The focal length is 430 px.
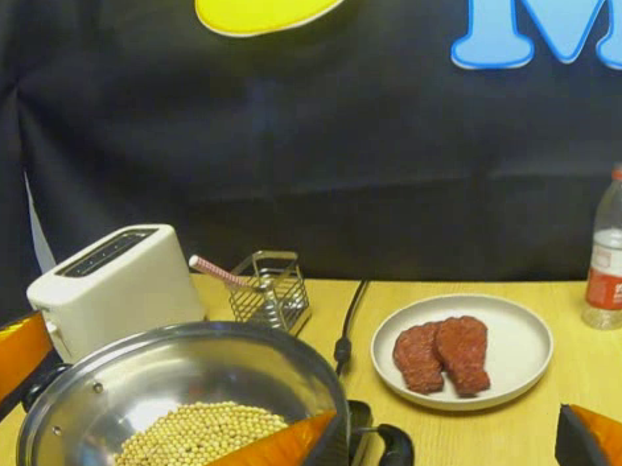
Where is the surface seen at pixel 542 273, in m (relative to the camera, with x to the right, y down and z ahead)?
(0.352, 0.072, 0.577)

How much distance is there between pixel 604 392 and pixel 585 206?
0.322 meters

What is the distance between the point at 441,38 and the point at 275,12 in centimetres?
26.2

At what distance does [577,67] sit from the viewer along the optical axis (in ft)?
1.487

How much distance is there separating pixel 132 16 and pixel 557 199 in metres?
0.831

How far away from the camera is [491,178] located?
1.839ft

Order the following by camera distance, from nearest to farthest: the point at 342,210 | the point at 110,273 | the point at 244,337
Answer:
the point at 244,337, the point at 110,273, the point at 342,210

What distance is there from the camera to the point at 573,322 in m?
0.455

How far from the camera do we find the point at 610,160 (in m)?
0.476

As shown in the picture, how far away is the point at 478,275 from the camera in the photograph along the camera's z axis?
62.0 cm

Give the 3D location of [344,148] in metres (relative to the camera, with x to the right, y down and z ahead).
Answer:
(0.045, -0.143, 0.626)

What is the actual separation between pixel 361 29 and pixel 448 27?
0.415ft

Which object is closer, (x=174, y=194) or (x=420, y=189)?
(x=420, y=189)

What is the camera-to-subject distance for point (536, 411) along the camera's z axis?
336 millimetres

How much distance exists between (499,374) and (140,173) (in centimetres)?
68.4

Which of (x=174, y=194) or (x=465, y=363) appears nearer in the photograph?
(x=465, y=363)

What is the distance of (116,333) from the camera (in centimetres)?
43.5

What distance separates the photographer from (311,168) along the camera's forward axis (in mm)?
658

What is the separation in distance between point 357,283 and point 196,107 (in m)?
0.431

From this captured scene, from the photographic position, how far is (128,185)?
29.19 inches

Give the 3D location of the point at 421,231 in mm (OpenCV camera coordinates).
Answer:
(168, -2, 630)

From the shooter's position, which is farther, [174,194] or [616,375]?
[174,194]

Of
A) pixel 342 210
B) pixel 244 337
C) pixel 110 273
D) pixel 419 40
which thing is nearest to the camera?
pixel 244 337
